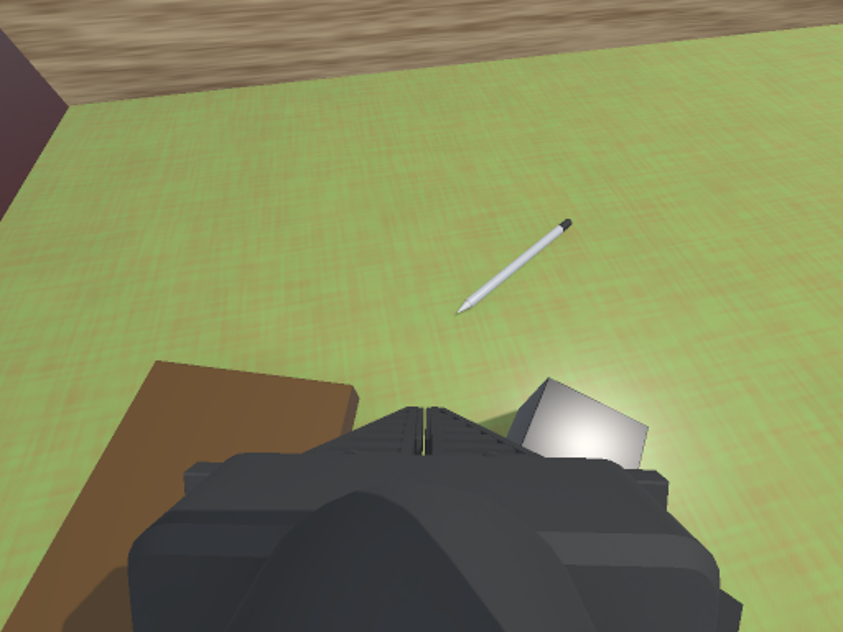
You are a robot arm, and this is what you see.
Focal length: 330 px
What about the box at pixel x=152, y=479, within 3 inches of the jaw tips?
a: No b: Yes
-> a
Where does the pen sit laterally compared with the fingertips?
a: 2.6 inches to the left b: 2.6 inches to the right
-> b
In 3D, how far are the fingertips from point x=381, y=127?
a: 13.4 inches b: 19.9 inches
-> a
What lateral and vertical jog brings the TCP onto the line toward point x=13, y=507?
a: 8.8 inches to the left / 2.7 inches down b: 8.8 inches to the right / 2.7 inches up c: 8.8 inches to the left / 2.7 inches up d: 8.8 inches to the right / 2.7 inches down
-> a
Robot, how far forward along the gripper's pointing direction is the pen from your fingertips?
a: 10.9 inches b: 5.3 inches
-> b
